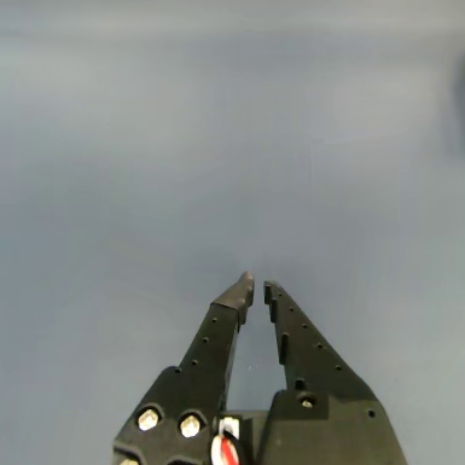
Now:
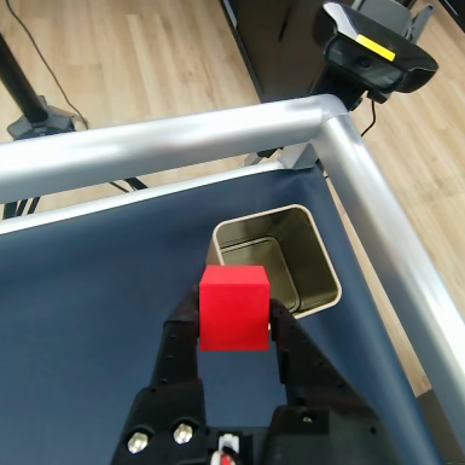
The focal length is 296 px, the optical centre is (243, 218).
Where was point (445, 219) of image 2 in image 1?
out of view
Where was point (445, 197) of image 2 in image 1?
out of view
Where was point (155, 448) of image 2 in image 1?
on the gripper
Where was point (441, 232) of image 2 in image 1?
out of view
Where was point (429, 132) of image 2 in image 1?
out of view
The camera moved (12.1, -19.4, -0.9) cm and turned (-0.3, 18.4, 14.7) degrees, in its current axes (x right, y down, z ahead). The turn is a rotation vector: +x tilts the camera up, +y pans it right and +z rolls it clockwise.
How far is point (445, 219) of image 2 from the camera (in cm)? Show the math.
Same point in image 1: out of view, so can't triangulate
Depth: about 114.5 cm
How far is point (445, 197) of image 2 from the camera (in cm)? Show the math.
Same point in image 1: out of view, so can't triangulate
Depth: about 118.2 cm
